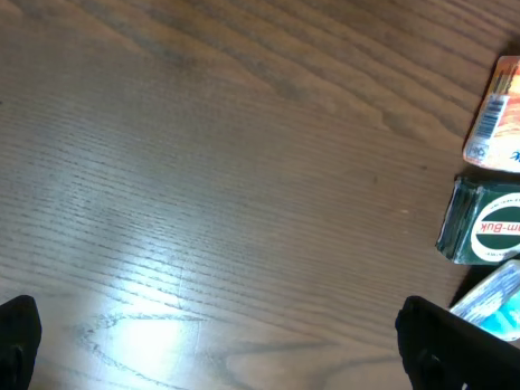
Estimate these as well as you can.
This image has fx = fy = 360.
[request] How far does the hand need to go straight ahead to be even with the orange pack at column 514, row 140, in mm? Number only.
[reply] 160
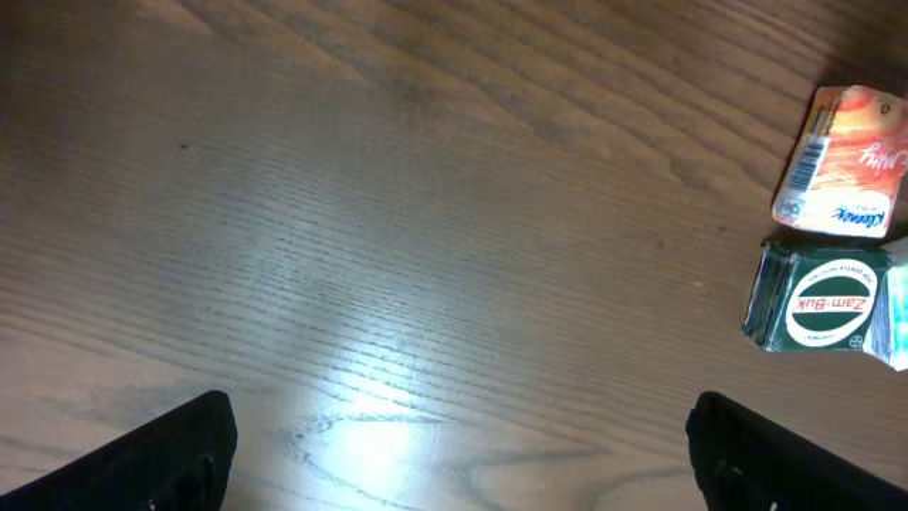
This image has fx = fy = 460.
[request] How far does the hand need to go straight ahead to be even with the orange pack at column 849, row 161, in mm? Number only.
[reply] 162
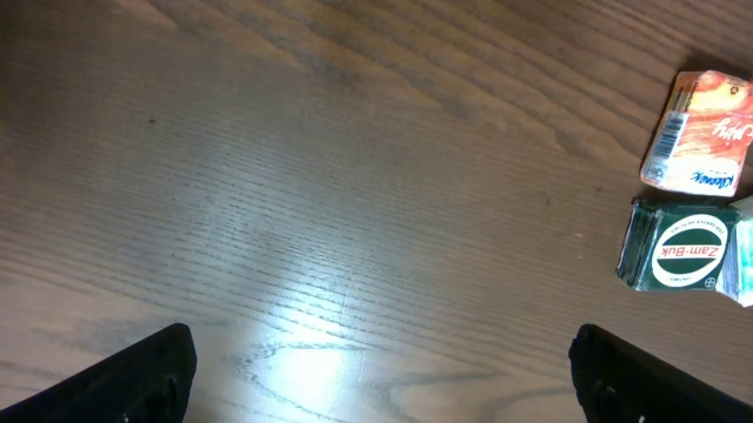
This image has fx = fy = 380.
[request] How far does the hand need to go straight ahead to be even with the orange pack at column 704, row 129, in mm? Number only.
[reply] 163
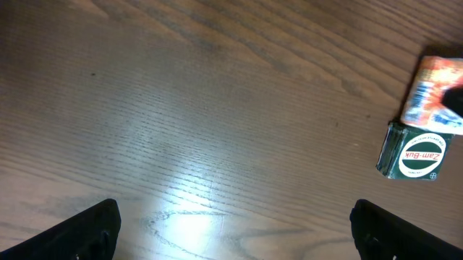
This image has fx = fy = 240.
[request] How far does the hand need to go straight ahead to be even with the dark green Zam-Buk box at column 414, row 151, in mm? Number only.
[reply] 153
